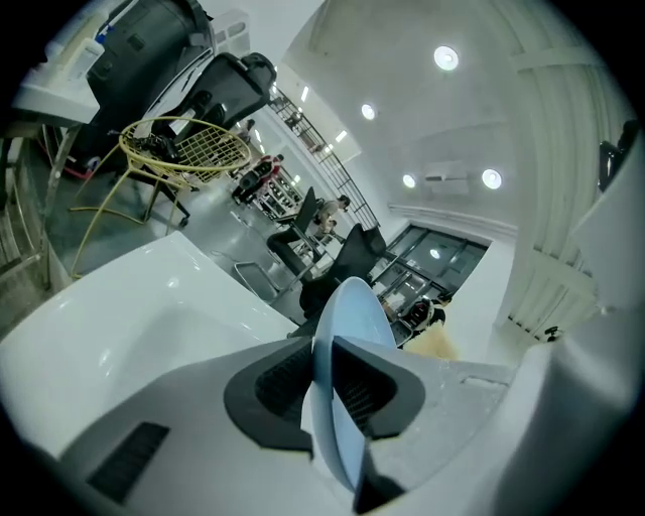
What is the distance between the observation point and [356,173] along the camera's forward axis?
552.0cm

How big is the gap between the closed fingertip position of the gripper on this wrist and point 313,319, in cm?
24.3

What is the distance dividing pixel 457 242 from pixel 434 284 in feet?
5.96

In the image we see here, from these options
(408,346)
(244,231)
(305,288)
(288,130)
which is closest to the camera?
(408,346)

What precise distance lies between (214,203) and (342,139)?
5.43 m

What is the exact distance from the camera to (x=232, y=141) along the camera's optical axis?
23.07 inches

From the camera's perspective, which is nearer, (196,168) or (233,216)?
(196,168)

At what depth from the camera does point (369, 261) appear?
48.67 inches

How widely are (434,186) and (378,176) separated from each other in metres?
2.36

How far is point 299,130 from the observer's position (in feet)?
14.99

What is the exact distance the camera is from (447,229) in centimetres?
413.1

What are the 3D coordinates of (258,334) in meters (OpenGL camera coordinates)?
(-0.122, -0.143, -0.270)

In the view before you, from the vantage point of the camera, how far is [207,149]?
54.9cm

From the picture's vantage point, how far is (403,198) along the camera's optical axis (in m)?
5.67

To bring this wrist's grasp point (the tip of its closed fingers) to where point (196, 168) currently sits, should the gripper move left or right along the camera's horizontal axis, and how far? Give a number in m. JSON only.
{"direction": "left", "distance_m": 0.369}

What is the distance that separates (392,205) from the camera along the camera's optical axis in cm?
610.2

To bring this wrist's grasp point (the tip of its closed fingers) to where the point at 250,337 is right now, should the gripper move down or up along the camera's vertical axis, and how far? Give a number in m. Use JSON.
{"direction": "down", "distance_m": 0.086}

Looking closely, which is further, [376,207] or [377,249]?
[376,207]

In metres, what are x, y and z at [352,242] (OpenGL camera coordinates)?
(0.212, 0.125, -1.016)

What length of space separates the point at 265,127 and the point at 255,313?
6279 mm

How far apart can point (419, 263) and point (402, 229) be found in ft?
5.92

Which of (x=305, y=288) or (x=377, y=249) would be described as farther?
(x=377, y=249)

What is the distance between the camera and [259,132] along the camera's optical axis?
4122 millimetres

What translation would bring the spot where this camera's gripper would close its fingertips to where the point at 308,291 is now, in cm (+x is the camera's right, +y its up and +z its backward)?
(-8.1, -13.6, -80.9)

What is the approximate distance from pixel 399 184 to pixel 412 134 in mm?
2110

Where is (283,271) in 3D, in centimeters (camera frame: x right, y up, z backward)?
(-58.0, -16.9, -234.0)

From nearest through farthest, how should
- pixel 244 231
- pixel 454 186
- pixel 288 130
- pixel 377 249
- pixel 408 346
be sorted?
pixel 408 346 → pixel 377 249 → pixel 244 231 → pixel 454 186 → pixel 288 130
